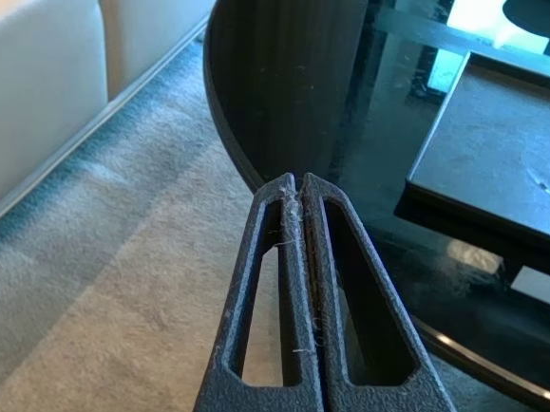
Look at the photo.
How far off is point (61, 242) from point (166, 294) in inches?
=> 8.4in
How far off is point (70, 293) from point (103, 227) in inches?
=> 5.8in
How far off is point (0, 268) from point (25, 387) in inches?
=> 9.1in
